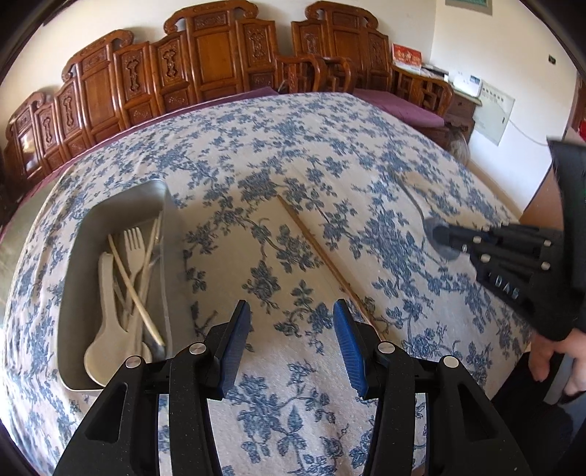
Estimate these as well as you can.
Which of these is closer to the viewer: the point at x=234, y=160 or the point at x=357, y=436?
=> The point at x=357, y=436.
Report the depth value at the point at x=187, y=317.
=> About 15.6 centimetres.
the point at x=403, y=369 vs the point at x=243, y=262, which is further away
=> The point at x=243, y=262.
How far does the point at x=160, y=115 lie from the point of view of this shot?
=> About 92.1 centimetres.
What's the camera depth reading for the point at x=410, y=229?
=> About 23.6 centimetres.
